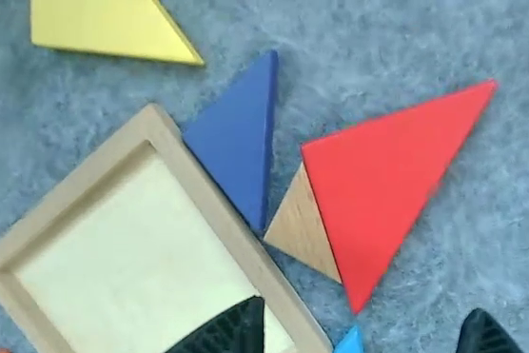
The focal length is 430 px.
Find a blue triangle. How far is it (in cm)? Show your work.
Location: (228, 137)
Edge pixels: (183, 136), (271, 142)
Apparent size = sqrt((271 - 183)^2 + (142 - 136)^2) = 88 px
Real size: about 3.4 cm
Depth = focal length * real size / apparent size = 430 * 3.4 / 88 = 16.6 cm
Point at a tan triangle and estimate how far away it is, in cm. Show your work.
Location: (296, 230)
Edge pixels: (265, 240), (322, 222)
Apparent size = sqrt((322 - 265)^2 + (240 - 222)^2) = 60 px
Real size: about 2.3 cm
Depth = focal length * real size / apparent size = 430 * 2.3 / 60 = 16.5 cm
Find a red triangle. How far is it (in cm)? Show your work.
Location: (377, 170)
Edge pixels: (326, 137), (426, 198)
Apparent size = sqrt((426 - 326)^2 + (198 - 137)^2) = 117 px
Real size: about 4.1 cm
Depth = focal length * real size / apparent size = 430 * 4.1 / 117 = 15.1 cm
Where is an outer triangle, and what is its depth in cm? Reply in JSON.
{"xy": [116, 28], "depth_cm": 15.9}
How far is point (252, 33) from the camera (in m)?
0.158
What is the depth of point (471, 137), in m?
0.150
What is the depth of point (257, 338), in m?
0.111
